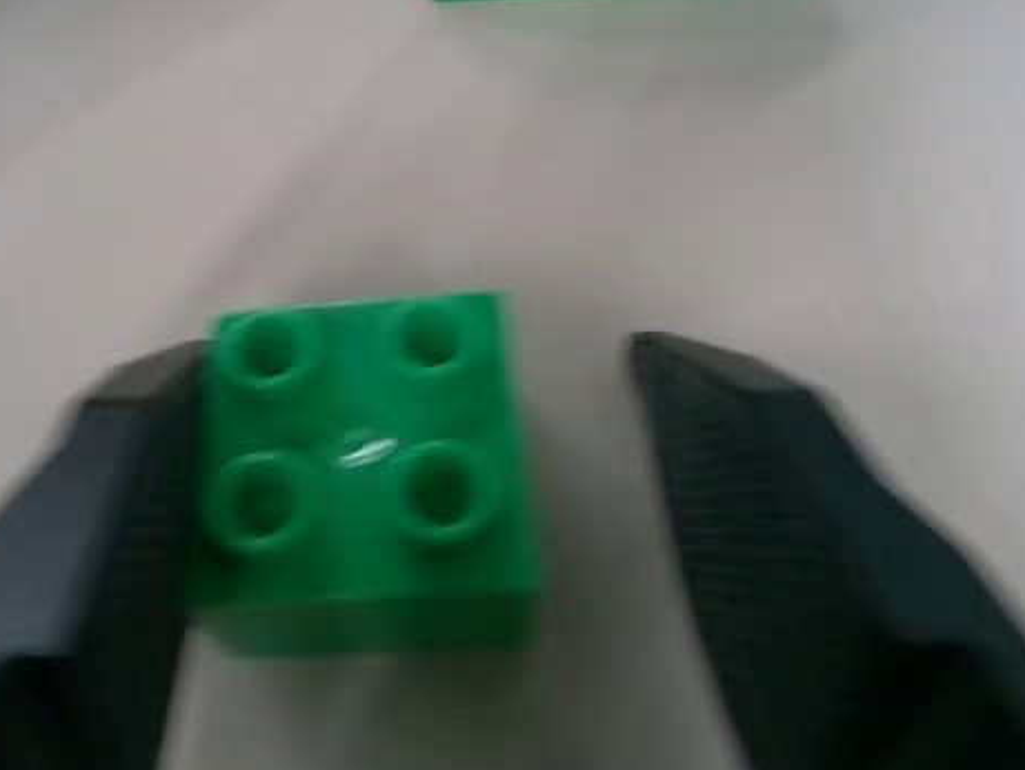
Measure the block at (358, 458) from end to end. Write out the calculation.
Actual size ≈ 3.6 cm
Edge pixels: (352, 305), (367, 650)
Size in the image = √((367 - 352)² + (650 - 305)²) = 345 px
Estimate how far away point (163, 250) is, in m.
0.12
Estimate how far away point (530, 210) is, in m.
0.12
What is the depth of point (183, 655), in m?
0.08
